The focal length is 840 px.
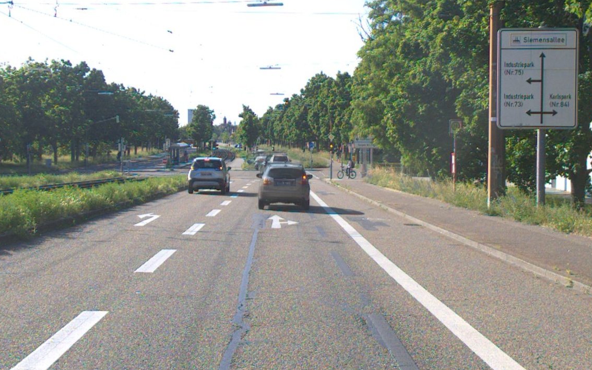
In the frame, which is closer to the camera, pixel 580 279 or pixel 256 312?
pixel 256 312

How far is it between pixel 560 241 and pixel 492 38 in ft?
37.0

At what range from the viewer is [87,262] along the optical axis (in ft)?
40.1

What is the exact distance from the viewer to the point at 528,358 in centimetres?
657

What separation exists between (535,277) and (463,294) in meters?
2.06

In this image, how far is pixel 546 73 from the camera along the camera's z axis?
2232 centimetres

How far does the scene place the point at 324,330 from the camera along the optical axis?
7.51m

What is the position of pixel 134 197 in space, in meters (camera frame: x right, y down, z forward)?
(-5.51, 0.40, 28.94)

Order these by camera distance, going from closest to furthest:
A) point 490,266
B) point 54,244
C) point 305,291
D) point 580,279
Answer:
point 305,291 < point 580,279 < point 490,266 < point 54,244

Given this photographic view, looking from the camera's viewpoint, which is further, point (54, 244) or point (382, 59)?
point (382, 59)

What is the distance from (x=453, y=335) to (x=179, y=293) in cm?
343

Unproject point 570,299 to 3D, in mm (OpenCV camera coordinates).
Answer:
(3132, 1241, 9600)

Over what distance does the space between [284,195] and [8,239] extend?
12.3 meters

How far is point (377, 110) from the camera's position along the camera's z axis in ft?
148

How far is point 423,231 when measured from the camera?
19.2 m

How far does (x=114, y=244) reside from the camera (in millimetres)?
14901

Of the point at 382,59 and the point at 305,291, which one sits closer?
the point at 305,291

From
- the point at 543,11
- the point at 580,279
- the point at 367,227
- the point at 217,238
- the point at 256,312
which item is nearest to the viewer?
the point at 256,312

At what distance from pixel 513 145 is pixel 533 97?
9.44 meters

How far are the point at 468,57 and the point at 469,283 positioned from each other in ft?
63.6

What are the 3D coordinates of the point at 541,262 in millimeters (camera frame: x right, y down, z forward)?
(3638, 1100, 12479)

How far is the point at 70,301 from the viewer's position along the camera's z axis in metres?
8.92

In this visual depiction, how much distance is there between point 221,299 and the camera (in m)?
9.17
